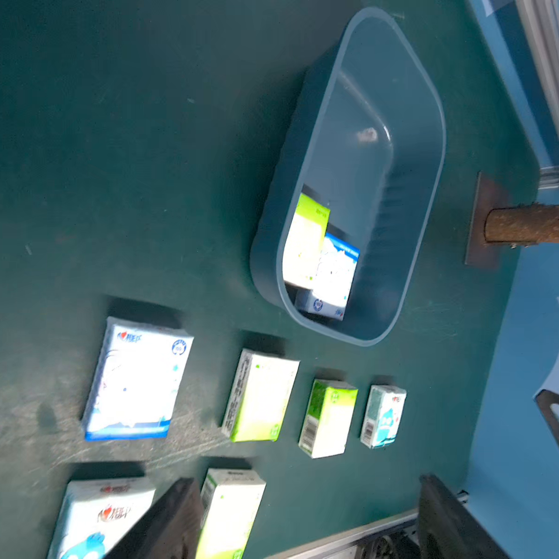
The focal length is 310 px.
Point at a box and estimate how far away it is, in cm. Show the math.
Location: (267, 373)
Opposite edges: (231, 392), (286, 406)
Apparent size = sqrt((286 - 231)^2 + (406 - 392)^2) = 57 px
True size ≈ 5.2 cm
Depth = focal length * true size / apparent size = 310 * 5.2 / 57 = 28.3 cm
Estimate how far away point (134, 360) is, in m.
0.21
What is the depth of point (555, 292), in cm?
64.0
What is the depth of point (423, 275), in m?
0.46
